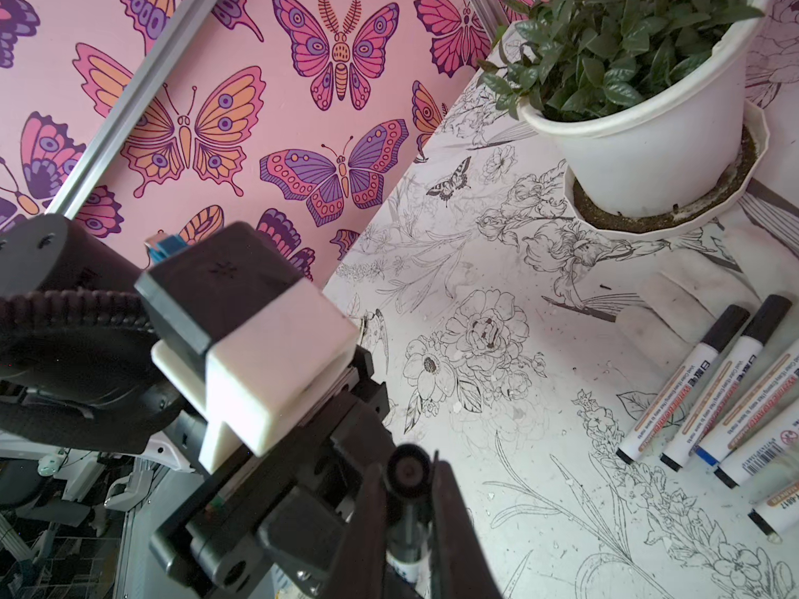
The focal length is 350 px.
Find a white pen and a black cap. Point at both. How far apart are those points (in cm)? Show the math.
White pen: pixel (699, 360), depth ~ 26.4 cm
Black cap: pixel (762, 325), depth ~ 25.0 cm
Difference in the image plane ~ 4.1 cm
Depth difference = 26.4 - 25.0 = 1.4 cm
Straight-line distance = sqrt(difference in the image plane**2 + depth difference**2) = sqrt(4.1**2 + 1.4**2) = 4.3 cm
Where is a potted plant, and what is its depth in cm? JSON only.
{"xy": [622, 80], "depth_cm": 25.0}
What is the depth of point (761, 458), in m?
0.22
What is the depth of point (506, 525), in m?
0.32
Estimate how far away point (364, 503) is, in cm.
7.9
